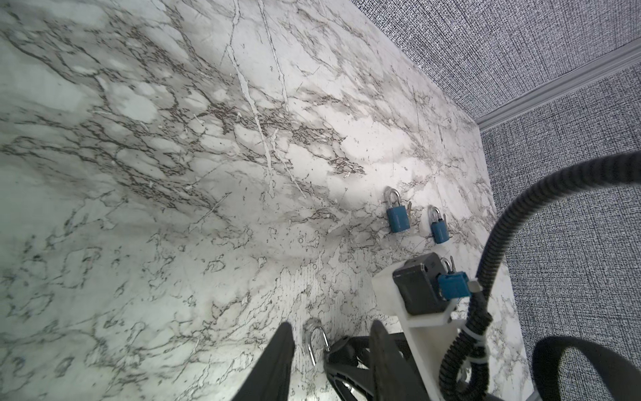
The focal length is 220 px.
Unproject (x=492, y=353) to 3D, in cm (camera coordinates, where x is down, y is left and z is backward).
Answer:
(27.7, -32.7, -45.0)

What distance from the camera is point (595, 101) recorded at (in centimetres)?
59.0

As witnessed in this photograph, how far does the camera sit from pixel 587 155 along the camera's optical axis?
584 millimetres

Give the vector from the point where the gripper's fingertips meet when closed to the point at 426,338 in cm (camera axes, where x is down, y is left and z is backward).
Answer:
(3.4, -6.7, -6.1)

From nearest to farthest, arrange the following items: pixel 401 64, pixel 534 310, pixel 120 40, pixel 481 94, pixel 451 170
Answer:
1. pixel 120 40
2. pixel 401 64
3. pixel 451 170
4. pixel 534 310
5. pixel 481 94

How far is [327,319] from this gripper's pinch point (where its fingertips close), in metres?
0.155

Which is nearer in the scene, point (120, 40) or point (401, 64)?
point (120, 40)

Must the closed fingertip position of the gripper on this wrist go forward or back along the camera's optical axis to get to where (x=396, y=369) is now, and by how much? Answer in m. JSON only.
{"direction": "back", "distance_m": 0.025}

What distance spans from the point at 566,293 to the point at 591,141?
375 millimetres

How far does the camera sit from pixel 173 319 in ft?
0.529

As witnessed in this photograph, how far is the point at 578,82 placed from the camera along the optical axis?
0.610 m

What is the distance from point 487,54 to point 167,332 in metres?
0.793

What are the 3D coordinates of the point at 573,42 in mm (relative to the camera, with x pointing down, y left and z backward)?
(-373, -591, -546)

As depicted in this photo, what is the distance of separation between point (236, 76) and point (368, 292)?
276 mm

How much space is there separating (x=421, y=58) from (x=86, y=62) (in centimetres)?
62.4

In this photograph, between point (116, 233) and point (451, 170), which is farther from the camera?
point (451, 170)

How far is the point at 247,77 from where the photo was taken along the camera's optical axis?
0.243m

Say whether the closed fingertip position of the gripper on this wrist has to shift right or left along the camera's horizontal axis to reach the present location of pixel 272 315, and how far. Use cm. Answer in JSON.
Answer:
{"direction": "left", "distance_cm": 5.2}

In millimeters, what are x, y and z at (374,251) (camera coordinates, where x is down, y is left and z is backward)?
(58, -60, -305)

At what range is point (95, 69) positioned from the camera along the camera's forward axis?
0.543ft

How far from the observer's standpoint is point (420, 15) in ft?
1.572

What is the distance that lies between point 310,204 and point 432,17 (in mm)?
503

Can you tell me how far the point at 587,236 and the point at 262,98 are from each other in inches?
31.62

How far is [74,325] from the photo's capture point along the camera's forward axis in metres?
0.133

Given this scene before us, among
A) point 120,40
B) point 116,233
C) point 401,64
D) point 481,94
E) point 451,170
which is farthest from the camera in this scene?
point 481,94

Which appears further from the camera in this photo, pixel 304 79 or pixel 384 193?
pixel 384 193

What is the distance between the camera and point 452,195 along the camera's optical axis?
495 millimetres
